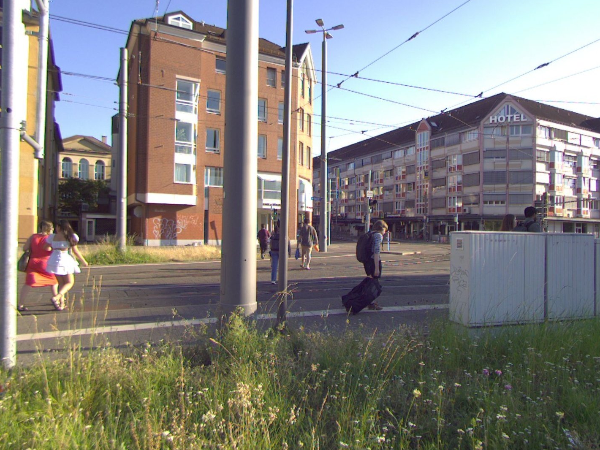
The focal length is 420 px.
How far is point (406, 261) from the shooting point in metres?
17.2

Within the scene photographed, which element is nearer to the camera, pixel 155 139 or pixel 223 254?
pixel 223 254

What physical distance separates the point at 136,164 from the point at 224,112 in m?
31.4

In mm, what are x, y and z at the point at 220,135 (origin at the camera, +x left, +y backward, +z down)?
(839, -4402, -905)

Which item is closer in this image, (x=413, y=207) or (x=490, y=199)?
(x=490, y=199)

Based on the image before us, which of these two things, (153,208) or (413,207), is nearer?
(153,208)

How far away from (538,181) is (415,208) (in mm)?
18794

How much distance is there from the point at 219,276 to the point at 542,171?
63269 mm

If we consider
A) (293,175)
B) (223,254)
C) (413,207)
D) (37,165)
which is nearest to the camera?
(223,254)

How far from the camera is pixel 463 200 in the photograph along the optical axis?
6145cm

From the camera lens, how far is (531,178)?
55.2 meters

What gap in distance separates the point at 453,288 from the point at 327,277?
673cm

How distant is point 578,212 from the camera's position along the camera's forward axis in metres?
60.6

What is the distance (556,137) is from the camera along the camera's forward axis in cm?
5829

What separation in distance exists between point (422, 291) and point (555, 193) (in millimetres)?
59547

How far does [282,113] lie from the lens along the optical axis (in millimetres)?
5298

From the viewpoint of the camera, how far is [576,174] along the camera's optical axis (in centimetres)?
6079

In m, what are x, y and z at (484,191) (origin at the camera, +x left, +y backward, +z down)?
(-25.67, -57.24, -4.44)

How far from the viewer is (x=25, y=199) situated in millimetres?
28376

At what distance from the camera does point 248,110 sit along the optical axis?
4.38 metres

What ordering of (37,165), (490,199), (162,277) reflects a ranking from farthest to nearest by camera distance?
(490,199) → (37,165) → (162,277)

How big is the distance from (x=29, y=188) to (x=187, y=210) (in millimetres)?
11054

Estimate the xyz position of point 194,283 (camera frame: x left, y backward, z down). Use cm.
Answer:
(252, -1004, 135)
